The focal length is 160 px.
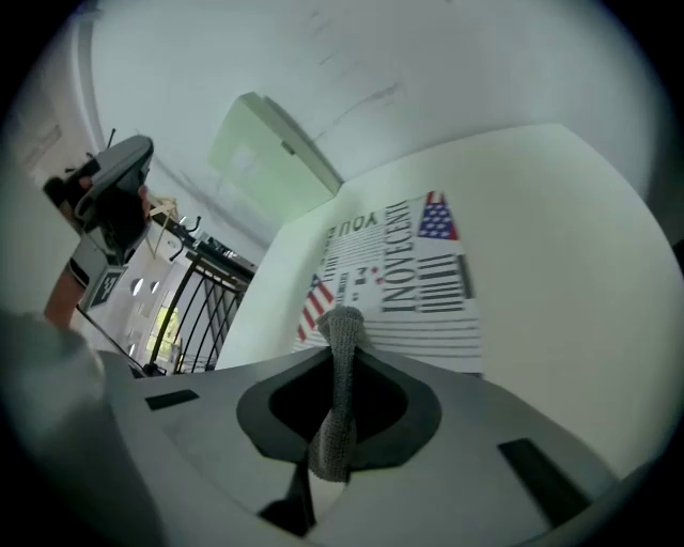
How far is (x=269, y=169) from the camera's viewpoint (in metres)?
0.345

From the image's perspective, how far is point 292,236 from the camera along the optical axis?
1.444 feet

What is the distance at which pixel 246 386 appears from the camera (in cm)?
5.4

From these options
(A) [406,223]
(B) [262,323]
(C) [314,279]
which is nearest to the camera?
(A) [406,223]

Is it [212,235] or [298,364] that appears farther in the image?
[212,235]

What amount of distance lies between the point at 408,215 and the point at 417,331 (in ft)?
0.396

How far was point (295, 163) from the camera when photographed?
13.00 inches

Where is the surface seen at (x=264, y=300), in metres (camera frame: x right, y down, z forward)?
(-0.183, 0.071, 0.357)

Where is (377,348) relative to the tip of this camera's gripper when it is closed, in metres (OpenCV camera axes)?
(0.034, 0.007, 0.009)

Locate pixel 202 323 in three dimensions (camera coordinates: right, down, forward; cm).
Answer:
(-249.4, 94.0, 229.0)

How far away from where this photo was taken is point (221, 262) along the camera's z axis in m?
0.656

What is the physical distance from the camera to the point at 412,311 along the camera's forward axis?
0.114m

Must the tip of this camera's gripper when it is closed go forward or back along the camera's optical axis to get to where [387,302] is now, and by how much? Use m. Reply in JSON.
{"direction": "forward", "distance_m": 0.024}

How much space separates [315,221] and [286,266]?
132mm

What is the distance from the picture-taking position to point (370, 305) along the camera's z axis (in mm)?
140

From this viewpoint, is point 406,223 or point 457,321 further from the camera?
point 406,223

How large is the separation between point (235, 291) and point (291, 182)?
2436mm

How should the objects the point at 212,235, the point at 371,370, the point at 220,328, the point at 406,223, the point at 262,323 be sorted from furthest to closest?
the point at 220,328 > the point at 212,235 > the point at 262,323 > the point at 406,223 > the point at 371,370

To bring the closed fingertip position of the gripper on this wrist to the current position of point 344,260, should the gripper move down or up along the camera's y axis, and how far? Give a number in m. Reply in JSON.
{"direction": "up", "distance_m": 0.066}

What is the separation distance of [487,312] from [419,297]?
5.0cm

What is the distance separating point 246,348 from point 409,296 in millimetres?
357

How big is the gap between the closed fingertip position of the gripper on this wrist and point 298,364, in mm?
34

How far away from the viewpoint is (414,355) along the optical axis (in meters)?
0.097

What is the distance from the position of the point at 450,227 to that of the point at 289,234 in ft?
1.418

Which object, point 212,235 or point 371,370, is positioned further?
point 212,235

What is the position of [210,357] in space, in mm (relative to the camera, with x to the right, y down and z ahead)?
(-2182, 1435, 2044)

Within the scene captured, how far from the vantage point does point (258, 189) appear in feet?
1.347
